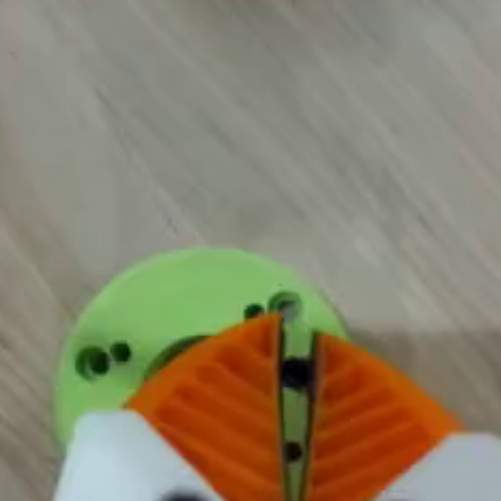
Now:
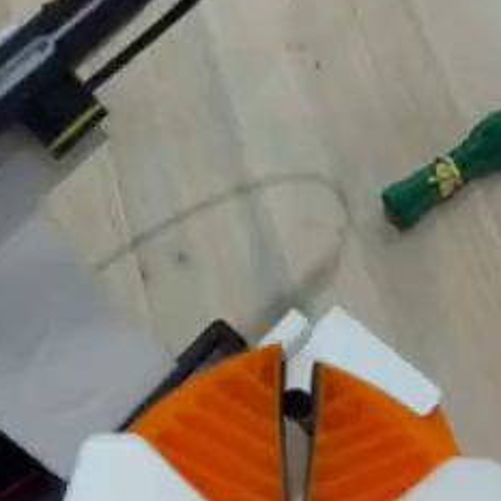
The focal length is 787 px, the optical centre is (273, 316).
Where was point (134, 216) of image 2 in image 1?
out of view
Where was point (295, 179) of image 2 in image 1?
out of view
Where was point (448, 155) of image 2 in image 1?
out of view
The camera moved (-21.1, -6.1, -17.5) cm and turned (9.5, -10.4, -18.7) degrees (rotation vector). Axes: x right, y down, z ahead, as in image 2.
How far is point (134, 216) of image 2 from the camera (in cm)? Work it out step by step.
Match in image 1: out of view, so can't triangulate
Estimated depth ≈ 52.5 cm
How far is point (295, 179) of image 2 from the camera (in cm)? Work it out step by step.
Match in image 1: out of view, so can't triangulate
Estimated depth ≈ 51.3 cm
